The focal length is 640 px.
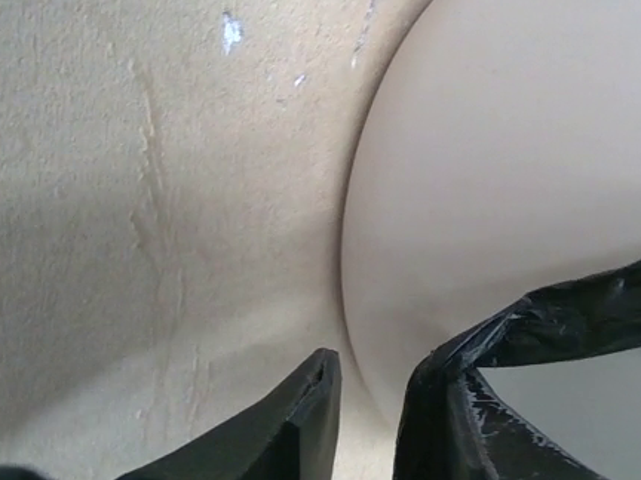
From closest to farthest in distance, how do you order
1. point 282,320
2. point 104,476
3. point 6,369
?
1. point 6,369
2. point 104,476
3. point 282,320

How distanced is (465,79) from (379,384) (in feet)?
0.320

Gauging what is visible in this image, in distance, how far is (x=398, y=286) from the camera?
186 millimetres

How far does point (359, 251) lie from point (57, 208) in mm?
82

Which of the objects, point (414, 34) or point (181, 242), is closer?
point (181, 242)

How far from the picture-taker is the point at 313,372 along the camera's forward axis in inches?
4.97

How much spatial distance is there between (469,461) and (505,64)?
114 mm

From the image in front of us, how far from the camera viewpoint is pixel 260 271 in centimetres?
17.6

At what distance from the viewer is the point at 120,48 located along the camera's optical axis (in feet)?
0.455

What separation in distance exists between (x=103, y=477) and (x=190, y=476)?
0.093 m

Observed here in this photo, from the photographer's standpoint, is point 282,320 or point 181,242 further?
point 282,320

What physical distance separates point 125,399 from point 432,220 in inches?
3.55

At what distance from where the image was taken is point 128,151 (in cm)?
14.5

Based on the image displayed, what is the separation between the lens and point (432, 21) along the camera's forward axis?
18.5 centimetres

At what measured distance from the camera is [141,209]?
15.0cm

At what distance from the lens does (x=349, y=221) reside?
0.190m

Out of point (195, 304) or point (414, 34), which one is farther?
point (414, 34)

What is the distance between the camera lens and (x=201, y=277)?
16.4 cm

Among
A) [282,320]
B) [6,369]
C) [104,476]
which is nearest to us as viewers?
[6,369]

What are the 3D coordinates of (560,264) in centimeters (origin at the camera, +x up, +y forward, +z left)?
(-0.6, 15.5, -6.1)

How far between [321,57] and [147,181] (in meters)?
0.057

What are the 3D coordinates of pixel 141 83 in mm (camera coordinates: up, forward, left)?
(33, 143, 37)

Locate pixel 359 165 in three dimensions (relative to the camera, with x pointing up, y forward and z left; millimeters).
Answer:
(22, 188, -12)
